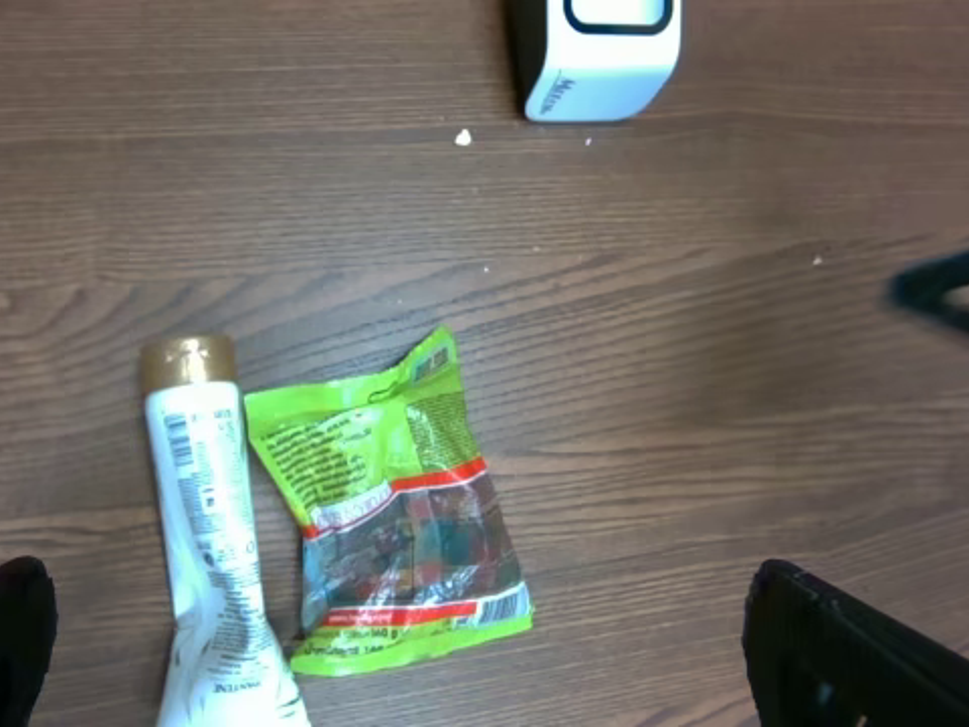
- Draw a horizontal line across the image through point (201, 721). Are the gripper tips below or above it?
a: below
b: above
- b
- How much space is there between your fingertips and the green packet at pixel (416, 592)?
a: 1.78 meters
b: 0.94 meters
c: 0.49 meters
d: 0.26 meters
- d
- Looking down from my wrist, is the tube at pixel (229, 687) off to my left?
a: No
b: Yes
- b
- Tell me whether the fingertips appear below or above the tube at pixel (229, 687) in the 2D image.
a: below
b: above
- b
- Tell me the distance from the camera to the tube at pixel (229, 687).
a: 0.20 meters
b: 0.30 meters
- b
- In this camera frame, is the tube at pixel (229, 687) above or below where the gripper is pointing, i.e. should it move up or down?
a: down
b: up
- a
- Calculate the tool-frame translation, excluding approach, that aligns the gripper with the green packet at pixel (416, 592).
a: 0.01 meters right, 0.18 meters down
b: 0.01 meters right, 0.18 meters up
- a
